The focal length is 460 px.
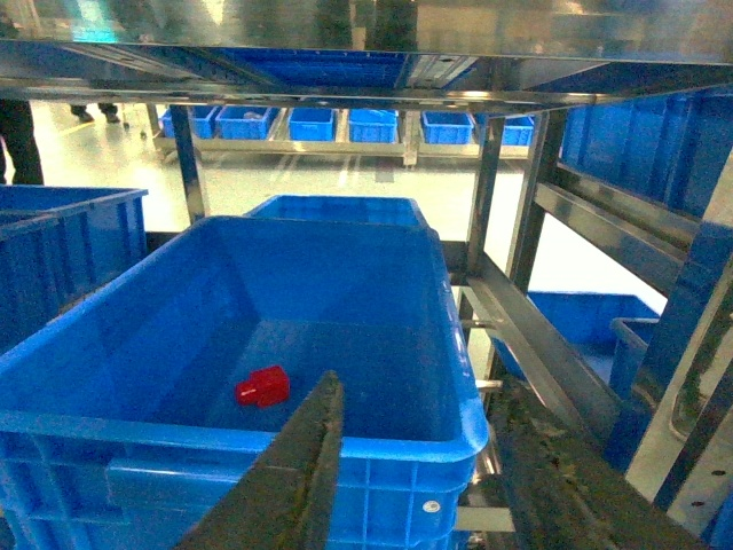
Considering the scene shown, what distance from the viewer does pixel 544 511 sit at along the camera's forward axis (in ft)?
0.238

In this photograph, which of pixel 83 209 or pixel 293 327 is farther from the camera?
pixel 83 209

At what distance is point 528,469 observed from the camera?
7.7 cm

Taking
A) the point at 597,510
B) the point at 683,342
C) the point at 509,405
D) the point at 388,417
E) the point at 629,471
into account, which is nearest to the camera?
the point at 597,510

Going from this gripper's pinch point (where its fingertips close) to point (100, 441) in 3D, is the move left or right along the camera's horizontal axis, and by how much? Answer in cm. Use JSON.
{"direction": "left", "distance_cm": 15.9}

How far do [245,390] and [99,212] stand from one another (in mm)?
603

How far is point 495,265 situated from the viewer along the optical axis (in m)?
0.966

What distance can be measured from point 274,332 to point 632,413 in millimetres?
464

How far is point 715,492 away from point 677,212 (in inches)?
13.39

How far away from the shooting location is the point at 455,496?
0.895 feet

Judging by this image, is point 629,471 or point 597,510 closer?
point 597,510

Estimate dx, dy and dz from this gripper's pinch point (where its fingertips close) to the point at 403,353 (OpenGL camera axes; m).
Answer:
(0.036, -0.068, -0.532)

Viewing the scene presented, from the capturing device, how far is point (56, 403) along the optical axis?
34.7cm

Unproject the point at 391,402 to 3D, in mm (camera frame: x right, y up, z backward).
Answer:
(24, -137, -545)

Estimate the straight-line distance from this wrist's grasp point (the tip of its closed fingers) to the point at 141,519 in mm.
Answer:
262

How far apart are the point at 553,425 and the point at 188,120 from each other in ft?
3.422

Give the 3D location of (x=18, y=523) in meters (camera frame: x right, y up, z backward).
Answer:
(-0.218, -0.146, -0.288)

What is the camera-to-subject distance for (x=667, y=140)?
666 mm

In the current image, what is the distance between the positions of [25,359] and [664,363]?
473 millimetres

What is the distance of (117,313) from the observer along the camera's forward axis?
42.2 centimetres

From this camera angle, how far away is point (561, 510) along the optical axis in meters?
0.067

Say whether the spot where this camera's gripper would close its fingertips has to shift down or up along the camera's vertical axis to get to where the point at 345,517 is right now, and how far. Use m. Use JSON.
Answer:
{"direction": "down", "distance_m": 0.116}

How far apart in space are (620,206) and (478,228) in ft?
1.139

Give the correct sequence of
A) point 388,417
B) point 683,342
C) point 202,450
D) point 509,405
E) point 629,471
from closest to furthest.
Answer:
point 509,405 → point 202,450 → point 683,342 → point 629,471 → point 388,417

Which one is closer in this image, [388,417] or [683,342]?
[683,342]

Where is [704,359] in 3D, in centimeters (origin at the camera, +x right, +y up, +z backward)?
(25.4, -5.4, -34.6)

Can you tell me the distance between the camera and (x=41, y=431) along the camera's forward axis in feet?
0.807
